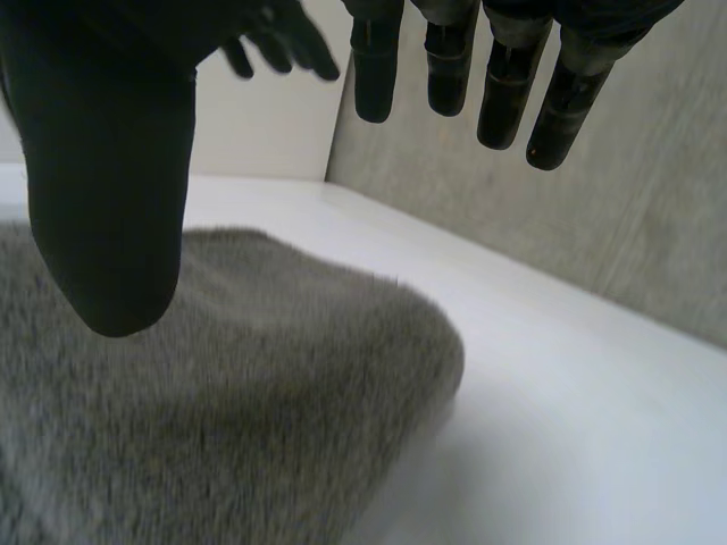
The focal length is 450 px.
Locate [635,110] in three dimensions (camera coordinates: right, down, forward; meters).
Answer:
(0.341, -0.195, 0.547)

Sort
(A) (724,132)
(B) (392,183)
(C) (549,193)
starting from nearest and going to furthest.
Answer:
(A) (724,132), (C) (549,193), (B) (392,183)

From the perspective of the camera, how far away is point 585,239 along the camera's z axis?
23.66 inches

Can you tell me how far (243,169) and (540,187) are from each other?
490 millimetres

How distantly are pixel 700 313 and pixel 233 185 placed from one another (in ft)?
2.17

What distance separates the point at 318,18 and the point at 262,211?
0.39 metres

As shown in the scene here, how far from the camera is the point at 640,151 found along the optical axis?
0.55 m

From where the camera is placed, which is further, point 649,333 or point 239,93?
point 239,93

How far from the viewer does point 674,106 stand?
0.52m

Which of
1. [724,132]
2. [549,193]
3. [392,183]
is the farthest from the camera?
[392,183]

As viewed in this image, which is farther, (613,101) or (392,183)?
(392,183)

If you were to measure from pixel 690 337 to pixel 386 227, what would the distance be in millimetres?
414

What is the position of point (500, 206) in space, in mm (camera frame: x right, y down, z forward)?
(215, -96, 683)

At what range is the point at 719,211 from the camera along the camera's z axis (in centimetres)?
49.9

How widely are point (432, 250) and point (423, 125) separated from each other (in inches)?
10.19

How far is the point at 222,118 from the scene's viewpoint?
0.73 m

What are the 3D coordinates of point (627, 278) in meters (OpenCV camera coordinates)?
(0.344, 0.013, 0.570)

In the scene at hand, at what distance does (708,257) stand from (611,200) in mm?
125

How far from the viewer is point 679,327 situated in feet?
1.75

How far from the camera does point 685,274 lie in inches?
20.70

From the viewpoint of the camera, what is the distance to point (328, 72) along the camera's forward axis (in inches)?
10.78

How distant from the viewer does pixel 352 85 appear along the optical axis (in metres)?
0.88

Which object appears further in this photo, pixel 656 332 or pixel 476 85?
pixel 476 85
